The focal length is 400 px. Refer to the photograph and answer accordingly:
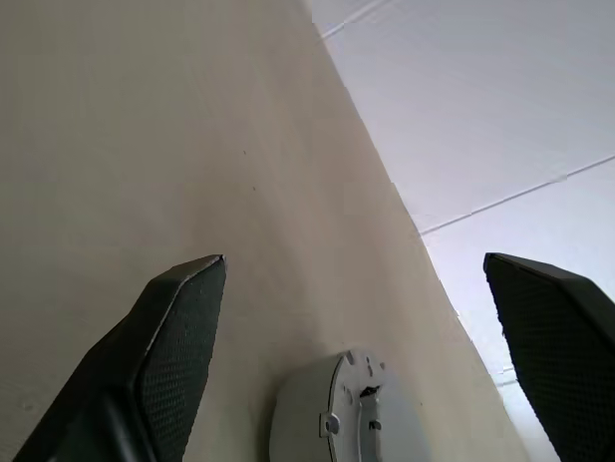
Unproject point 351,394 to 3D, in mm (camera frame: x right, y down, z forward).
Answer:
(19, 70, 165)

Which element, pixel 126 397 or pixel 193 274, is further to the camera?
pixel 193 274

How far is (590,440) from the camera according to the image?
0.064 metres

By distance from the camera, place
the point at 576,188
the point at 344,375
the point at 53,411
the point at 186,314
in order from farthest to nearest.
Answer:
the point at 576,188 > the point at 344,375 > the point at 186,314 > the point at 53,411

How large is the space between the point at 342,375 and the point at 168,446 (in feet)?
0.359

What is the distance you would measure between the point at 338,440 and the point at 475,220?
0.692 m

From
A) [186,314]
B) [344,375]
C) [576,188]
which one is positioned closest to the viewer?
[186,314]

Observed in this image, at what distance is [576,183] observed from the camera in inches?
27.02

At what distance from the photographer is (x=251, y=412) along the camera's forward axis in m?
0.155

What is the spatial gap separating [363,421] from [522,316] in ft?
0.340

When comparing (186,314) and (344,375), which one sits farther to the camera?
(344,375)

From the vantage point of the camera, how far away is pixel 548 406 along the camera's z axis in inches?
2.93

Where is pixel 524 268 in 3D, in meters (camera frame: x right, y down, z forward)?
(0.047, 0.008, 0.084)

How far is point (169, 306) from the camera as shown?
0.068m

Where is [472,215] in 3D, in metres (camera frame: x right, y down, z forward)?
(0.320, -0.031, 0.747)

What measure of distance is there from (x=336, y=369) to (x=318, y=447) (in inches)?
1.28

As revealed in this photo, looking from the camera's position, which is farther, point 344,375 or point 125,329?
point 344,375

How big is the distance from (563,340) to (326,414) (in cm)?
10.0

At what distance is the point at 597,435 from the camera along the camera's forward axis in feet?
0.205

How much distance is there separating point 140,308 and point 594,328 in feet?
0.251

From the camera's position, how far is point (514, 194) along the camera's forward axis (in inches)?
28.63

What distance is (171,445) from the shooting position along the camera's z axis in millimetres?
67

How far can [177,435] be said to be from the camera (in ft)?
0.230
